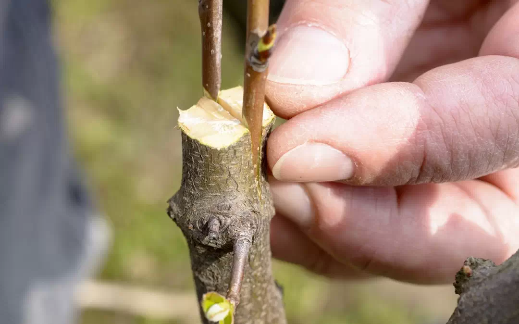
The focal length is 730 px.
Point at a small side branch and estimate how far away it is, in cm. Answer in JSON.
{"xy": [239, 267], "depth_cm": 11.4}
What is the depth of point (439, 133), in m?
0.144
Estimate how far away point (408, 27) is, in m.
0.158
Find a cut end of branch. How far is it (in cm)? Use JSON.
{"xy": [219, 118], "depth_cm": 13.0}
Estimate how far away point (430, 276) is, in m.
0.179
